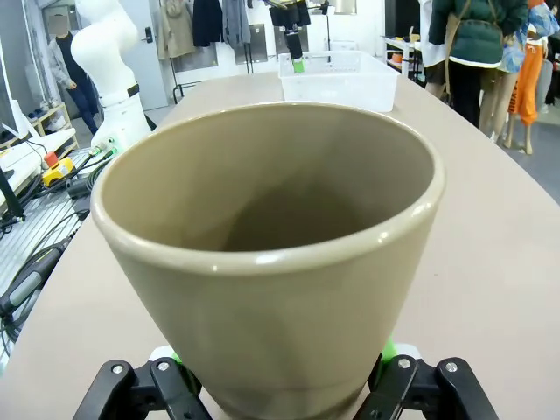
From the lens, pixel (467, 63) is about 52.8 in away.
Looking through the camera, pixel (291, 40) is about 25.1 in away.
In terms of distance to the camera, between pixel (354, 15) and pixel (161, 206) the larger belongs to pixel (354, 15).
In the depth comparison of pixel (15, 264) and pixel (25, 100), the closer one is pixel (15, 264).
